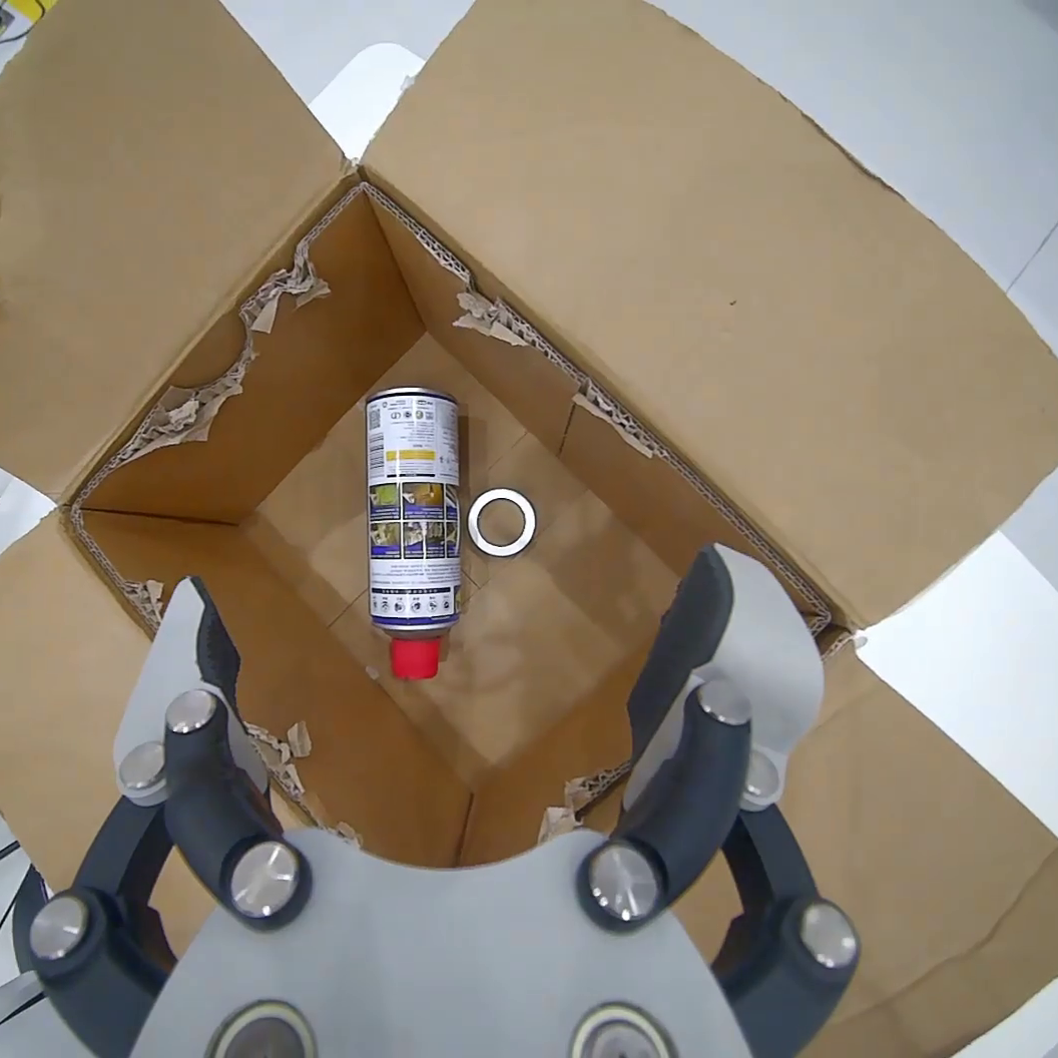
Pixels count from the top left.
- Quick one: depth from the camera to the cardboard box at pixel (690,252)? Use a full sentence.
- The distance from the camera to the cardboard box at pixel (690,252) is 18.8 cm.
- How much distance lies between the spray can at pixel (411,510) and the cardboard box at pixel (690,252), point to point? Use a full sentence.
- The real-world distance between the spray can at pixel (411,510) and the cardboard box at pixel (690,252) is approximately 20.7 cm.
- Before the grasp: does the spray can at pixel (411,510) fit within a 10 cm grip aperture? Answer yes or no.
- yes
